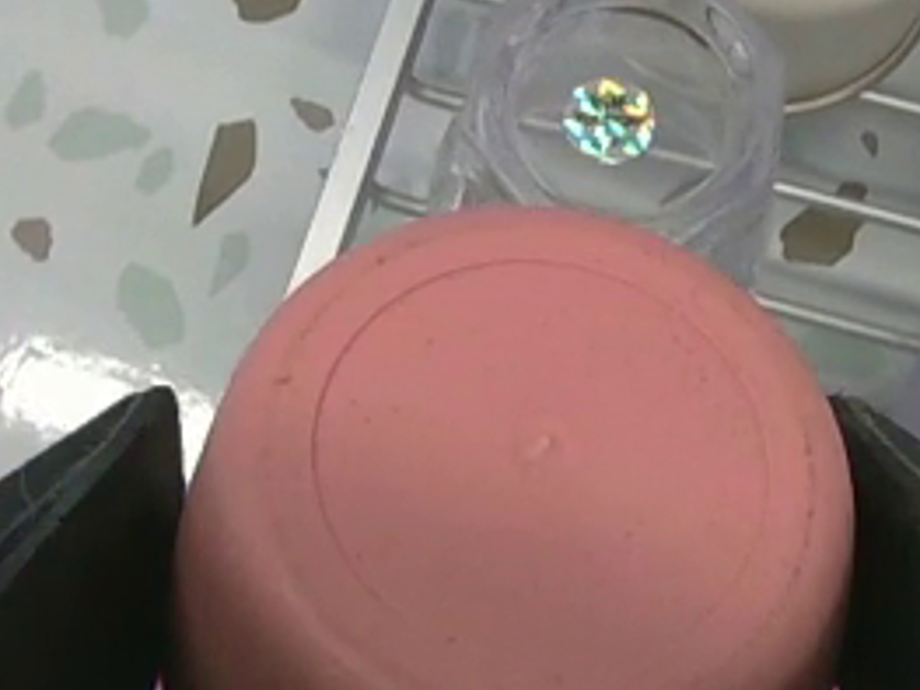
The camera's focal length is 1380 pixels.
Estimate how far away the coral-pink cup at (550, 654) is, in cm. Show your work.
Real span ≈ 5.6 cm
Edge pixels: (176, 628), (832, 675)
Span in the image = √((832 − 176)² + (675 − 628)²) = 658 px
Depth = focal length × real span ÷ span in the image = 1380 × 5.6 ÷ 658 = 11.7 cm
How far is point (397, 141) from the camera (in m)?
0.315
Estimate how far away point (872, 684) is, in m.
0.116
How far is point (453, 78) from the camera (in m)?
0.321
